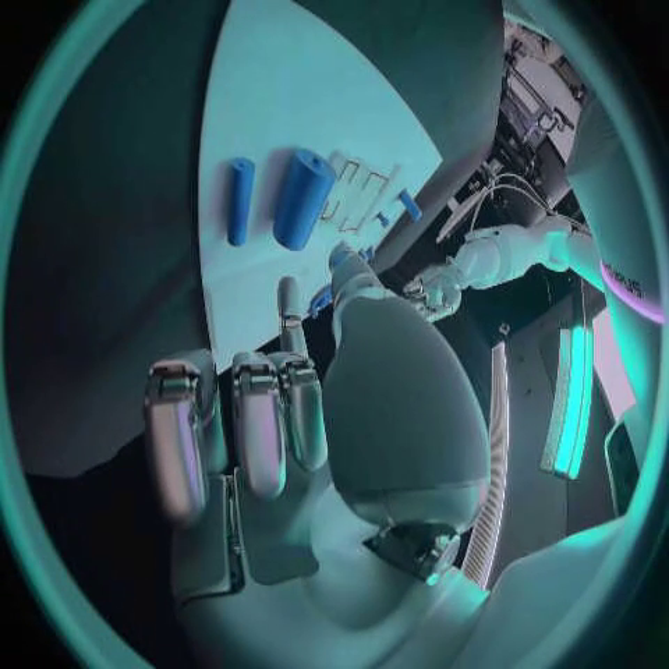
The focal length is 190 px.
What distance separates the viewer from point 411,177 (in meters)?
0.249

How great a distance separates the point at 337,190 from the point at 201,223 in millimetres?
121

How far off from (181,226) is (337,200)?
0.140 m

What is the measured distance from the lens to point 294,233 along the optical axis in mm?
141

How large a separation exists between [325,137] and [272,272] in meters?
0.134

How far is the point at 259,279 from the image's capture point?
206mm

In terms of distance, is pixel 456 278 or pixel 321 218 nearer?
pixel 321 218

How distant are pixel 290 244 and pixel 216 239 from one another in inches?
2.39

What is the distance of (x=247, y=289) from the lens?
0.659 feet

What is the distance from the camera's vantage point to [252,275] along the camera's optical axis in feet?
0.622

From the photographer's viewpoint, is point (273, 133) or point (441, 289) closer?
point (273, 133)

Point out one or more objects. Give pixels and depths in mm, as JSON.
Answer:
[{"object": "thick cylinder", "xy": [303, 200], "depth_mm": 121}]

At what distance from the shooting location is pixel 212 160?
79mm

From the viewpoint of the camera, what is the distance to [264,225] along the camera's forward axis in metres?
0.149

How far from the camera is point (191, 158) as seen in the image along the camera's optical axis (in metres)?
0.071

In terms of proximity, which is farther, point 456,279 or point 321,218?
point 456,279

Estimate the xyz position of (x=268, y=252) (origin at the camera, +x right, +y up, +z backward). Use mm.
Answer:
(-64, 66, -181)

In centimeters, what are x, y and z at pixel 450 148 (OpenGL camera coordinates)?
(23.1, 28.3, -24.8)
